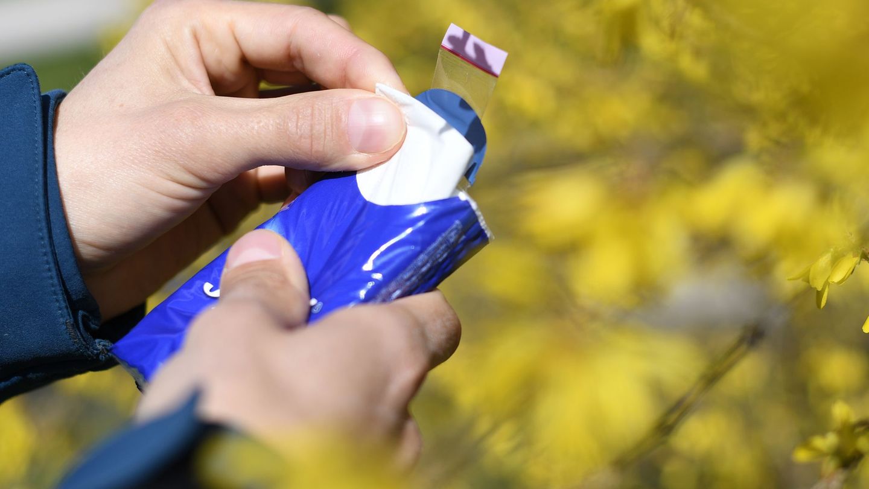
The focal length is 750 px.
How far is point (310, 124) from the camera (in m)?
0.23
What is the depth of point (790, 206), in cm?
25.6
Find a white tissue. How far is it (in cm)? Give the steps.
Location: (418, 159)
Opposite edges: (391, 204), (442, 118)
Span in the image = sqrt((442 - 391)^2 + (204 - 118)^2) = 100 px
Physical span: about 2.8 cm
Depth = focal length * physical span / span in the image = 750 * 2.8 / 100 = 21.0 cm
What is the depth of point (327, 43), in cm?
26.9
